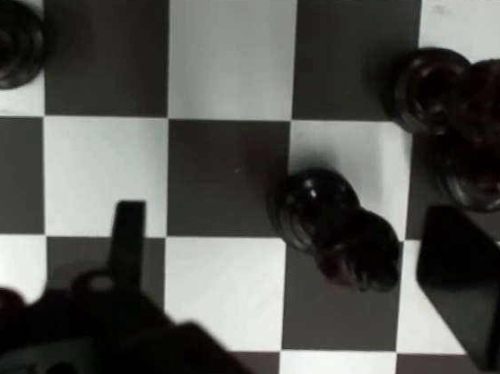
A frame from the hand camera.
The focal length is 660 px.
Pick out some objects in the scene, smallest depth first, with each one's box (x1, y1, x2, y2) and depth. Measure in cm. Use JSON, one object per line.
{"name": "black chess piece", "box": [270, 168, 400, 292], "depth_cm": 19.5}
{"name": "wooden chess piece", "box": [384, 47, 470, 135], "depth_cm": 19.8}

